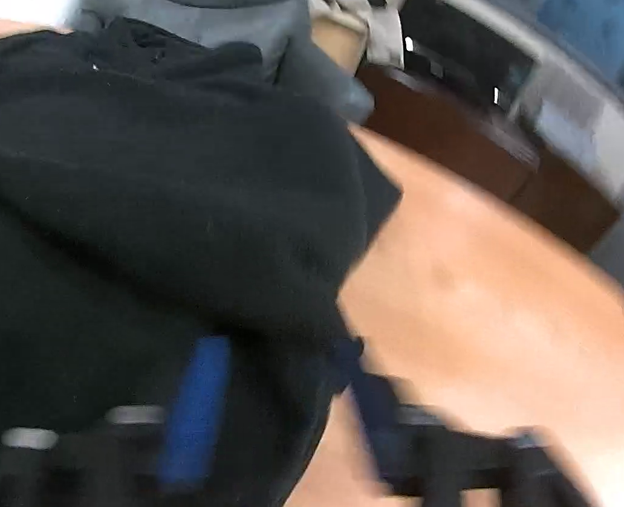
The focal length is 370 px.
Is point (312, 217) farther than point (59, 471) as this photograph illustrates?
Yes

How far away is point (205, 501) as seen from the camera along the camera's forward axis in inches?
4.40

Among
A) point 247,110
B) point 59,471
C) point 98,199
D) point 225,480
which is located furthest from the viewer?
point 247,110

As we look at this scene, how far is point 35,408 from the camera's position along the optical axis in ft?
0.384

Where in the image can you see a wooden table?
(485, 319)

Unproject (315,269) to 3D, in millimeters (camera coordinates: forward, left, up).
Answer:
(195, -2, -9)

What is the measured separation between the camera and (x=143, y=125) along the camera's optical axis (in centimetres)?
23.6

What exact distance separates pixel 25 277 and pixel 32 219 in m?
0.038

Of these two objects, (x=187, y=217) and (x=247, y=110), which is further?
(x=247, y=110)

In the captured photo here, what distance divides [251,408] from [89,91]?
0.275m

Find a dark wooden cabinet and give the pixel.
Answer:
(467, 125)

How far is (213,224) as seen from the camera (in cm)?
18.6

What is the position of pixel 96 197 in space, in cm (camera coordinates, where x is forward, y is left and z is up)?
(17.5, 11.6, 3.0)

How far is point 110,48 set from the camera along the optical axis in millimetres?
310

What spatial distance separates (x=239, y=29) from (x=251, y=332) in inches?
36.32

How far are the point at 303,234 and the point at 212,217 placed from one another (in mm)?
50

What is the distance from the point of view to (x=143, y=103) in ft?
0.820

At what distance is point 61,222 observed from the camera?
16.7 cm

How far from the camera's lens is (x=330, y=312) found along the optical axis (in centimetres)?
17.5
